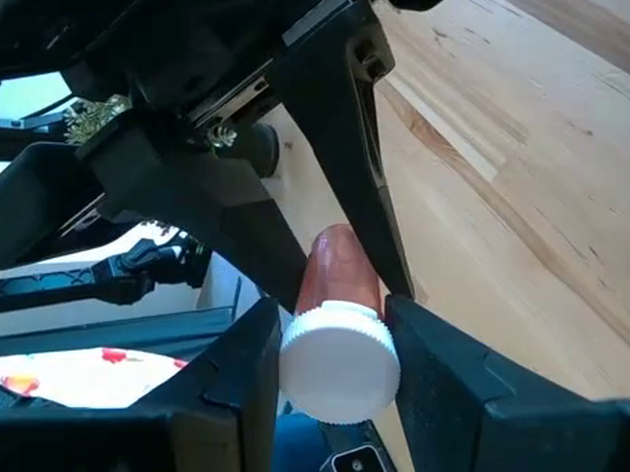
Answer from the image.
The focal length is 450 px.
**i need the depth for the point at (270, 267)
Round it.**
14 cm

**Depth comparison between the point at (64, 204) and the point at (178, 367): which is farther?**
the point at (178, 367)

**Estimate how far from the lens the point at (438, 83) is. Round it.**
32 cm

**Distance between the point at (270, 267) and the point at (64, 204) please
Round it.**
6 cm

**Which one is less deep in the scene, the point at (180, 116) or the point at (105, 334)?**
the point at (180, 116)

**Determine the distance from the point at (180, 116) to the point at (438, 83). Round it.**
25 cm

